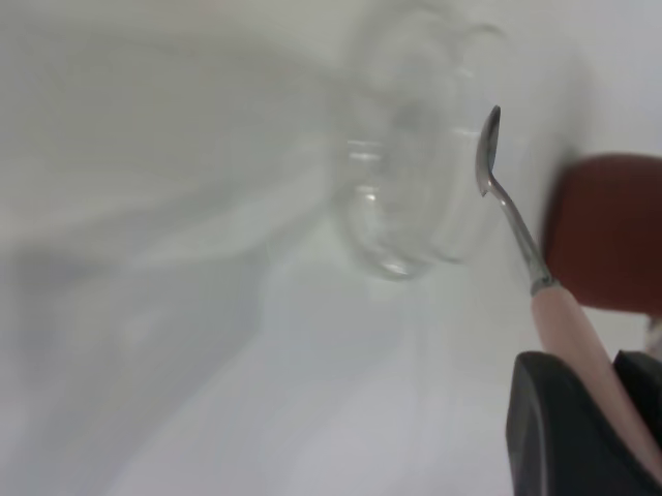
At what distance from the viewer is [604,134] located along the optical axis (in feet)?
1.489

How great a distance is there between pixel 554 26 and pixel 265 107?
0.225m

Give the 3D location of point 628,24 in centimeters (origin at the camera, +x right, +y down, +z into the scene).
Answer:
(20.5, -16.4, 45.1)

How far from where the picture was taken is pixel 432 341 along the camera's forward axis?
0.275 metres

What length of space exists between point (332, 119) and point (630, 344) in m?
0.628

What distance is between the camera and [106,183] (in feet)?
0.414

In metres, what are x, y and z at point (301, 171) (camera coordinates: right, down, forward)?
(-0.010, -0.024, 0.177)

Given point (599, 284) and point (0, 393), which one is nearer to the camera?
point (0, 393)

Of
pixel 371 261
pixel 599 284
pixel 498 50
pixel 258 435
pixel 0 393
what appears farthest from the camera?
pixel 599 284

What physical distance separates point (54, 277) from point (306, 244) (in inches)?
3.09

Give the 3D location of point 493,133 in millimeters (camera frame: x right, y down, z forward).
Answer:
(70, -55, 286)

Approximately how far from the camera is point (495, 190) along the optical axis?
30.1 cm

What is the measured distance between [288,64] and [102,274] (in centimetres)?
7.2

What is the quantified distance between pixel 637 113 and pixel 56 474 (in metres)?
0.533

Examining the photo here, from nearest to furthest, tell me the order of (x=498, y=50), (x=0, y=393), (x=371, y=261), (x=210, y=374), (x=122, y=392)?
(x=0, y=393) < (x=122, y=392) < (x=210, y=374) < (x=371, y=261) < (x=498, y=50)

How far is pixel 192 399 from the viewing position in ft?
0.520

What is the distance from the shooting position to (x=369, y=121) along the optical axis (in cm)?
20.0

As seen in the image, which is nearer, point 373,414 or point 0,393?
point 0,393

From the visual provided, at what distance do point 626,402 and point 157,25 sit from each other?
0.116 meters

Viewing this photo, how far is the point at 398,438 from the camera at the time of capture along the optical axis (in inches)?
10.40

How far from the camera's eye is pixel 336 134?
0.612ft

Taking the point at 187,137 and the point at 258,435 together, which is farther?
the point at 258,435

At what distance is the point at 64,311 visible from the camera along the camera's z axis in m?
0.124
